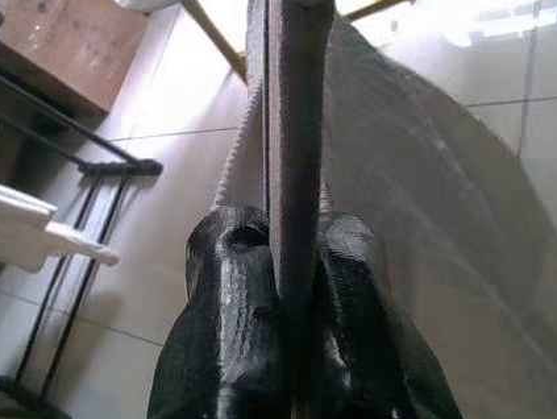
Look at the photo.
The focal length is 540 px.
**How far does the camera sit from point 302,320 in cm? Reply in plain English.**
It's about 7.0 centimeters away.

**Guess how far point 335,347 is from the lens. Measure in cm. Reply in plain English.**
It's about 6.4 centimeters away.

**Judging from the image, how far is point 225,245 from point 333,236 in cm? Reply in plain English.**
About 1.6 centimeters.

**What distance separates point 549,141 from point 294,256 in cm? Reply in plain English.**
I'd say 95.0 centimeters.

**Is point 530,7 nearer to the camera than point 225,245, or the other way round? Reply in plain English.**
Should be point 225,245.

**Range to point 333,236 in cm? Reply in plain English.**
It's roughly 7.8 centimeters from the lens.

